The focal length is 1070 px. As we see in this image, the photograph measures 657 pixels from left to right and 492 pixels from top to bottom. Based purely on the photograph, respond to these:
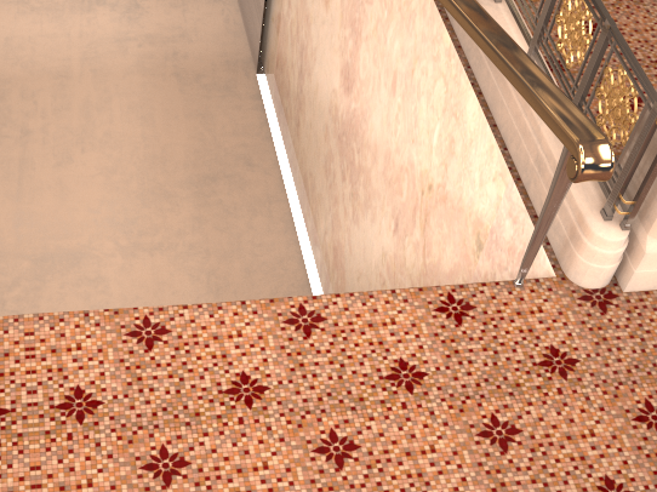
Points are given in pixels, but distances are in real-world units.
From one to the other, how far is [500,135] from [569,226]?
70cm

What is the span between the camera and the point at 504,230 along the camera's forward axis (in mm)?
4620

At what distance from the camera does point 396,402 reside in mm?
3674

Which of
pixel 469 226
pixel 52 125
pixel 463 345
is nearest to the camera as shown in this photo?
pixel 463 345

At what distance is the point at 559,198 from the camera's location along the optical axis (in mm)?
3744

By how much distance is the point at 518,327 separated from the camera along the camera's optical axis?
157 inches

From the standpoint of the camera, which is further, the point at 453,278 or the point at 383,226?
the point at 383,226

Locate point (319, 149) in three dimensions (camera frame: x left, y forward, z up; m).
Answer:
(0.07, 7.71, 0.69)

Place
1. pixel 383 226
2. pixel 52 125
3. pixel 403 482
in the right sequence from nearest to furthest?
pixel 403 482
pixel 383 226
pixel 52 125

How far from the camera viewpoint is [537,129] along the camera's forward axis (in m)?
4.39

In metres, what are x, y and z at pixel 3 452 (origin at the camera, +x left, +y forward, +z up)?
(1.04, 3.32, -0.66)

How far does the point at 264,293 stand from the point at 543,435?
430cm

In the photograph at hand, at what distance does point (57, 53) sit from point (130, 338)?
617 centimetres

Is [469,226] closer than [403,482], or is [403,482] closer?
[403,482]

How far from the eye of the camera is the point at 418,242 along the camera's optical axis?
5715mm

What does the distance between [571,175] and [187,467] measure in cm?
155

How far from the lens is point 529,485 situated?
139 inches

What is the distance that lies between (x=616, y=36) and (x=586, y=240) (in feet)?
2.39

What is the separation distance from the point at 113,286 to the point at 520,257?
12.9ft

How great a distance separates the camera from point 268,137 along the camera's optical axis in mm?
8925

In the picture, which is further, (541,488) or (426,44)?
(426,44)

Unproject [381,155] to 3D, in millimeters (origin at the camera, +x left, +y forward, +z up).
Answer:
(-300, 6272, 519)

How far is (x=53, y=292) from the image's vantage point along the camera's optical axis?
24.7 feet
